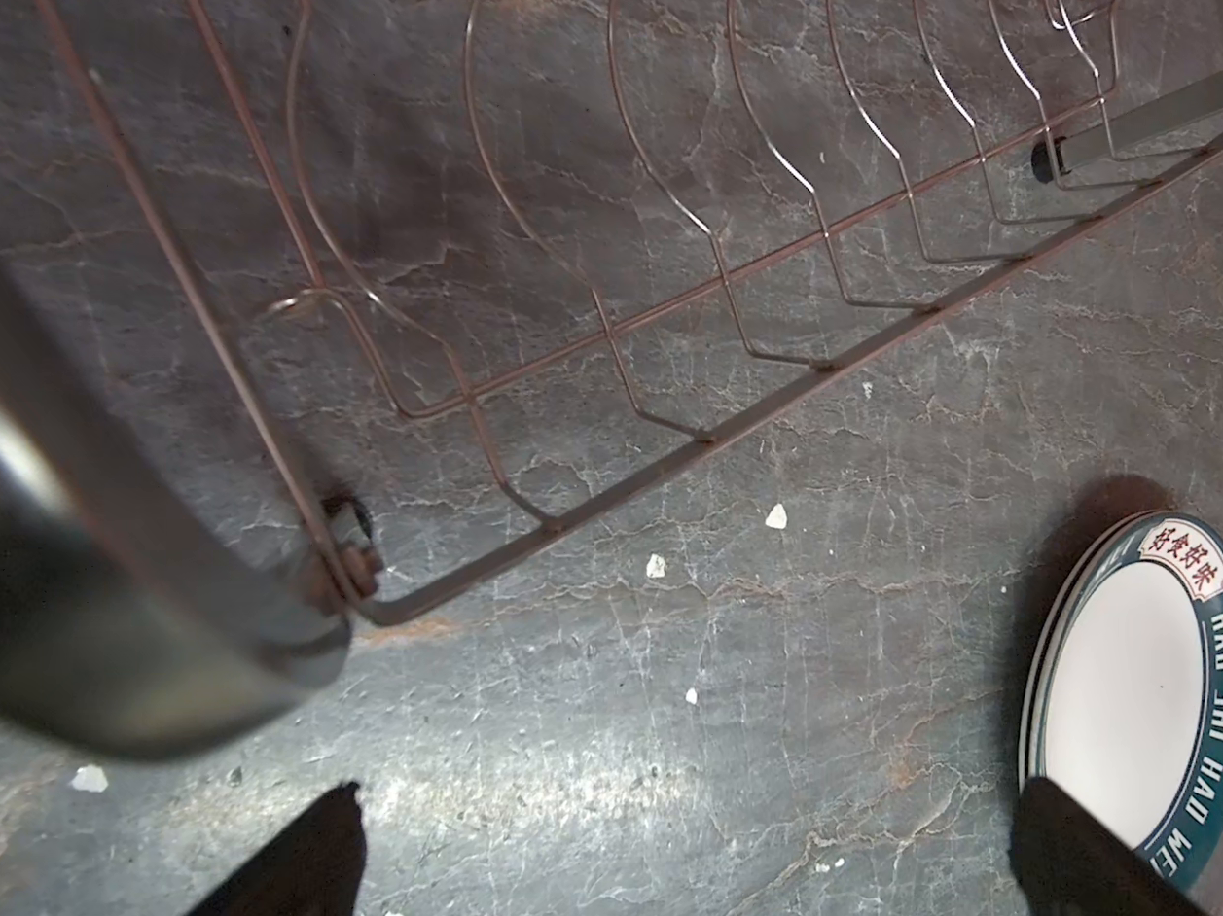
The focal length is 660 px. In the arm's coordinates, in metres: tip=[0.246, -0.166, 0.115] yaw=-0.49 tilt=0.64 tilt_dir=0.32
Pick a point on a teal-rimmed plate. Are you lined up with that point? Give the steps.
Teal-rimmed plate: at (1127, 684)
Spot straight below the gripper: (510, 628)
Gap right in the image ≈ 0.292 m
Gap up in the image ≈ -0.062 m
Image right, in the arm's axes = (cos(yaw), sin(yaw)) = (cos(-0.49), sin(-0.49)) = (0.882, -0.471)
Image up, in the arm's axes = (-sin(yaw), cos(yaw)) = (0.471, 0.882)
Move = gap right × image right + gap up × image up = 0.292 × (0.882, -0.471) + (-0.062) × (0.471, 0.882) = (0.228, -0.192) m
Goal = tip + move = (0.246, -0.166) + (0.228, -0.192) = (0.474, -0.358) m
Distance to move = √(0.228² + (-0.192)²) = 0.298 m
Lined up (within 0.02 m)? 0.298 ≥ 0.02, so no
